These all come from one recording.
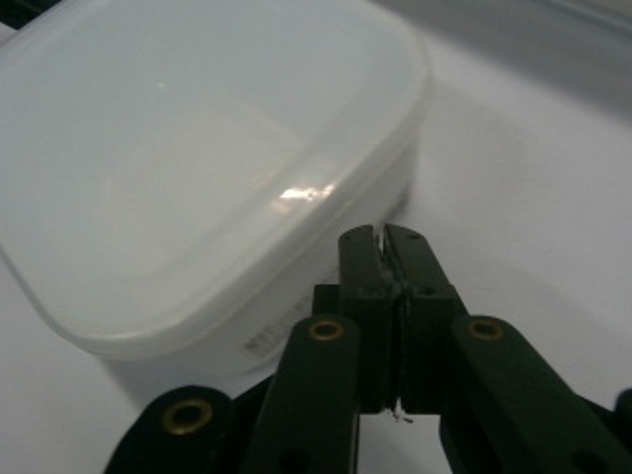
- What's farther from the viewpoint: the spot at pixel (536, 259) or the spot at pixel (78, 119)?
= spot at pixel (536, 259)
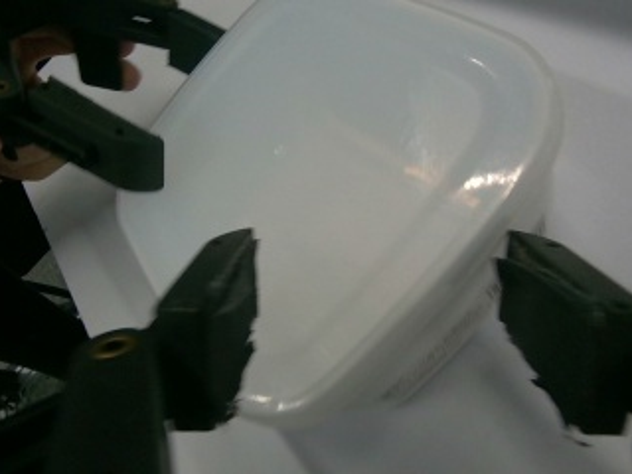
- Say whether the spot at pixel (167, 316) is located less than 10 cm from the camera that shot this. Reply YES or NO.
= YES
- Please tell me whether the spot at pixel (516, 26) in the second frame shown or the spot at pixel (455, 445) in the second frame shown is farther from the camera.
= spot at pixel (516, 26) in the second frame shown
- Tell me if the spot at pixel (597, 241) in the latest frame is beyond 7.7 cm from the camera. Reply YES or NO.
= YES
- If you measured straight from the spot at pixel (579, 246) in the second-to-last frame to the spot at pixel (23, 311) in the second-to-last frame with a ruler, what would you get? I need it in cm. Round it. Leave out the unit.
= 21
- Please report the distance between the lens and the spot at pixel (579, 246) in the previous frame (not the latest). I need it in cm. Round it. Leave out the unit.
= 14
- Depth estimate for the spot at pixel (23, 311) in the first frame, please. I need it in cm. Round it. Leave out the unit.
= 18
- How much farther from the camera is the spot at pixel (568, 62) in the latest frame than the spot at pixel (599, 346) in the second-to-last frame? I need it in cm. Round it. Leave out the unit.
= 4
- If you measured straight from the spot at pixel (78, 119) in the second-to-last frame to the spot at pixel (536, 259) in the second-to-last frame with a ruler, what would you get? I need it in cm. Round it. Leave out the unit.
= 15
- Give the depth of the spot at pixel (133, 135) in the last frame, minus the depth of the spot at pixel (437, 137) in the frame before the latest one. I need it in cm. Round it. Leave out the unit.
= -4
